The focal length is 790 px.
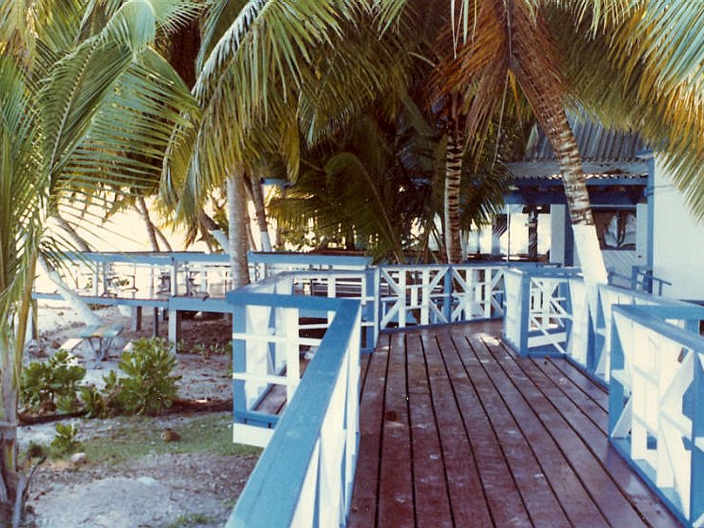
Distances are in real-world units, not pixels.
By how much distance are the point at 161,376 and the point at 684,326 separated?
335 inches

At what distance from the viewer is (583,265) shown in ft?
25.1

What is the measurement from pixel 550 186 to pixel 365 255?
477 cm

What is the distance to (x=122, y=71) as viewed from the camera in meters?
5.25

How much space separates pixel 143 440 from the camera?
10520mm

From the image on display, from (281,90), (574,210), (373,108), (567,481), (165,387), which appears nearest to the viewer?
(567,481)

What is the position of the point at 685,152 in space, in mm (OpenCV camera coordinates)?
(3314, -1109, 7827)

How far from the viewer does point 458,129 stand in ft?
43.2

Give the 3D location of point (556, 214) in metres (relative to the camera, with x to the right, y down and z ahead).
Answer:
(4.98, -1.21, 19.18)

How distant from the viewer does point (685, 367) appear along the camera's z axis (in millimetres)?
3786

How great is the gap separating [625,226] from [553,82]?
12.0 metres

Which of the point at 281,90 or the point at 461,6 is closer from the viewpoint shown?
the point at 461,6

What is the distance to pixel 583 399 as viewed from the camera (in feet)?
21.8

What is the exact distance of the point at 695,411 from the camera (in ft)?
11.9

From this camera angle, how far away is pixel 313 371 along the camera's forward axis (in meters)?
2.73

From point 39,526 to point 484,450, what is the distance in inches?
187

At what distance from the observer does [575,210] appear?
304 inches

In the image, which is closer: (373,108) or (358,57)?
(358,57)

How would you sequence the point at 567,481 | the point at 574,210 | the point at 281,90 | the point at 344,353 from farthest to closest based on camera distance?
1. the point at 281,90
2. the point at 574,210
3. the point at 567,481
4. the point at 344,353

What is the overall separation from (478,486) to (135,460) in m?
6.26

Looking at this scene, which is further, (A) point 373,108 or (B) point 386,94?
(A) point 373,108

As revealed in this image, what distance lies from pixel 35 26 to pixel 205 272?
9.90 meters

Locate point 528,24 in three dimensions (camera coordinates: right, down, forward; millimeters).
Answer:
(1601, -2179, 7151)
